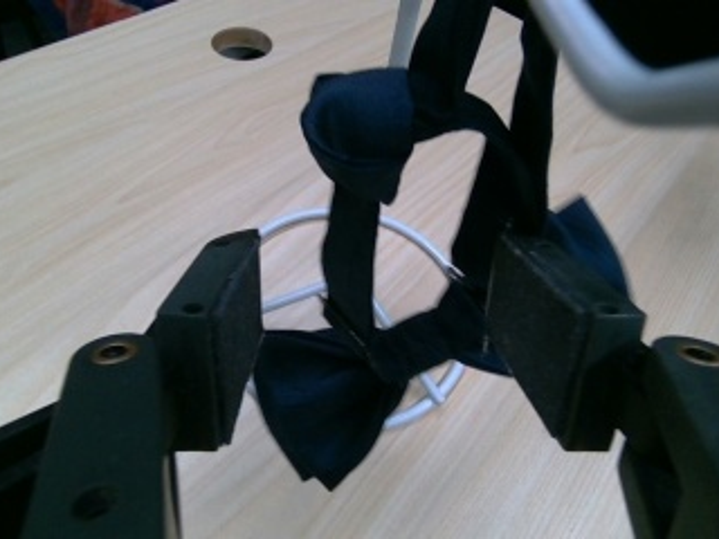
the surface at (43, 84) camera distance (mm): 340
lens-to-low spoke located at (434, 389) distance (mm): 238
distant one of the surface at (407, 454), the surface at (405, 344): surface at (407, 454)
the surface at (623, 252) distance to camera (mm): 324
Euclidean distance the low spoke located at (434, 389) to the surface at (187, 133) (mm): 236
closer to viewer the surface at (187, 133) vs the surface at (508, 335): surface at (508, 335)
